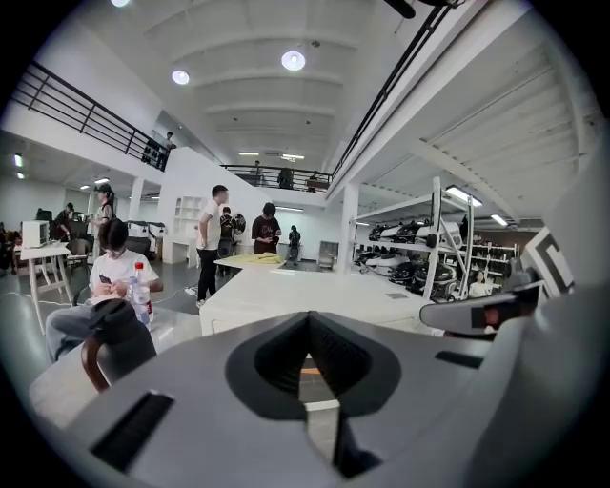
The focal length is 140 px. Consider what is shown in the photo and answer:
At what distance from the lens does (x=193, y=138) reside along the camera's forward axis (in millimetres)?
3897

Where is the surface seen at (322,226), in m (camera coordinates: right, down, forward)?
(0.666, -0.614, 5.619)

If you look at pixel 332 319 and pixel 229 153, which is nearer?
pixel 332 319

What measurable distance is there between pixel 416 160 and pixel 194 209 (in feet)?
16.695

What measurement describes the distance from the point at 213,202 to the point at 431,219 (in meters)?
2.274

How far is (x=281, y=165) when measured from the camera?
18.987 ft

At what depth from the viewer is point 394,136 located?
125.1 centimetres

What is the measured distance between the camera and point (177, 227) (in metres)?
3.174

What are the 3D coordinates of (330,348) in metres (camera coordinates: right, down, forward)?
(0.014, 0.063, 0.072)

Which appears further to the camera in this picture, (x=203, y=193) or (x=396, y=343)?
(x=203, y=193)

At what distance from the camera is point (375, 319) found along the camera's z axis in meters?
0.194

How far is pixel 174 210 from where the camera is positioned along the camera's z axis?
3.087 meters

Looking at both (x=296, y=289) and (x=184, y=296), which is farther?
(x=184, y=296)

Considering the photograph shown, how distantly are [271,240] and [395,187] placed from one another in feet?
10.710

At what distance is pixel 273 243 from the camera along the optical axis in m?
2.126

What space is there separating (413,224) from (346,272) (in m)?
1.774

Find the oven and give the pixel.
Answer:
[34, 234]

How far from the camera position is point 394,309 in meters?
0.207
